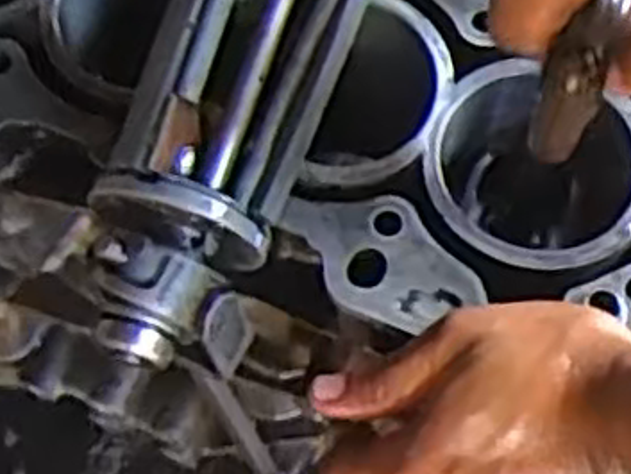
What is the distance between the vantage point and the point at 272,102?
390mm

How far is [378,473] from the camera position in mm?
386

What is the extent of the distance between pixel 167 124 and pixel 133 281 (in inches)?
2.00

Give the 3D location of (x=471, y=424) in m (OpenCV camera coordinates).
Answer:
(0.048, 0.058, 0.367)

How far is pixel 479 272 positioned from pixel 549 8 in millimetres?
119

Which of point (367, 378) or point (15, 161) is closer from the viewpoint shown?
point (367, 378)

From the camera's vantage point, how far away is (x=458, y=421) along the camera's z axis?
36.8cm

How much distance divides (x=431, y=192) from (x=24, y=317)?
0.23 meters

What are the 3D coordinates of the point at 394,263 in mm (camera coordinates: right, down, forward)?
(28, 10, 421)

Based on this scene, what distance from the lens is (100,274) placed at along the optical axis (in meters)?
0.38

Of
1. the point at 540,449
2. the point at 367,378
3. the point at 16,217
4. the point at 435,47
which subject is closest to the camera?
the point at 540,449

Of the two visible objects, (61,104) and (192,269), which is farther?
(61,104)

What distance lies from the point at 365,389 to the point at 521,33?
0.14 m

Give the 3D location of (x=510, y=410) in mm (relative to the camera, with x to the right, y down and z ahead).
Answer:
(60, 54, 365)

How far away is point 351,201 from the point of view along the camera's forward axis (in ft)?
1.41

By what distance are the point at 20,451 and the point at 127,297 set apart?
1.026ft

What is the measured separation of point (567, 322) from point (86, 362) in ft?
0.92

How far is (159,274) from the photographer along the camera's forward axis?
0.38 m

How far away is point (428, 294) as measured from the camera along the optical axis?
1.369 ft

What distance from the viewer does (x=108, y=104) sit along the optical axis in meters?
0.45

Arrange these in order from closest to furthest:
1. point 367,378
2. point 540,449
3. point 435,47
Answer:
point 540,449 → point 367,378 → point 435,47

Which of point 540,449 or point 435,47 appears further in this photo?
point 435,47

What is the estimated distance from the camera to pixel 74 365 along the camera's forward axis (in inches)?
22.72
